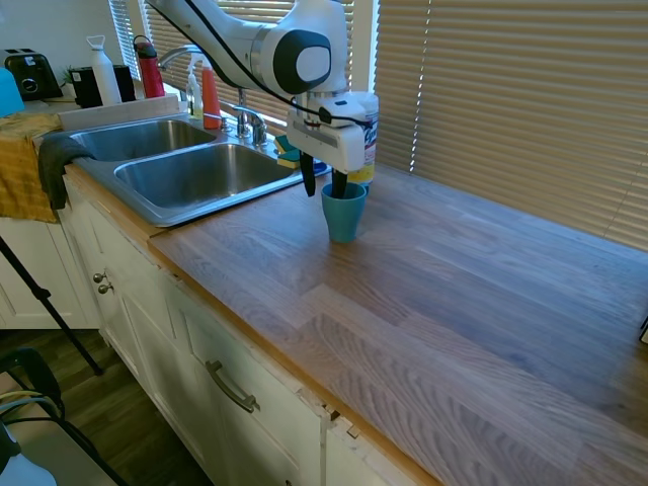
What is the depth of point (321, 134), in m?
0.679
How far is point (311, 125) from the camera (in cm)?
66.9
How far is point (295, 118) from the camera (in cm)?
73.1
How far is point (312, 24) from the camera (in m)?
0.551
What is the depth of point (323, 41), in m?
0.551
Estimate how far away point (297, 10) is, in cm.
55.2
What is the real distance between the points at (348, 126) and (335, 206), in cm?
16.1
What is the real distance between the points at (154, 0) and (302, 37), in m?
0.181
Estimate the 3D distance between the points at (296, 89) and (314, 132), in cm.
14.2
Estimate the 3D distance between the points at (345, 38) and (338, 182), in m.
0.226
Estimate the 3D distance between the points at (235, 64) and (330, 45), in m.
0.141
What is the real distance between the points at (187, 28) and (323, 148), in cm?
26.9
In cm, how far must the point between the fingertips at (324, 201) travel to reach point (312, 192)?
4.1
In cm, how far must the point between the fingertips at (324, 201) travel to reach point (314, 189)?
4.2
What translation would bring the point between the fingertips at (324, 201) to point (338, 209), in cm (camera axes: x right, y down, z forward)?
2.7, 1.7, -3.5
